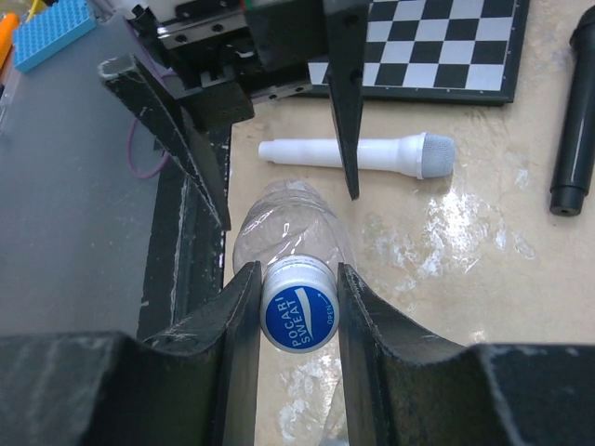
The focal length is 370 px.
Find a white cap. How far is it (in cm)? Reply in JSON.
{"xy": [300, 302], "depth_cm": 12.7}
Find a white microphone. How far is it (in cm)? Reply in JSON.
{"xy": [424, 155], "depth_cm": 37.1}
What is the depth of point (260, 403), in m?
0.377
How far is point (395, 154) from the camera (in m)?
0.388
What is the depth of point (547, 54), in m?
0.418
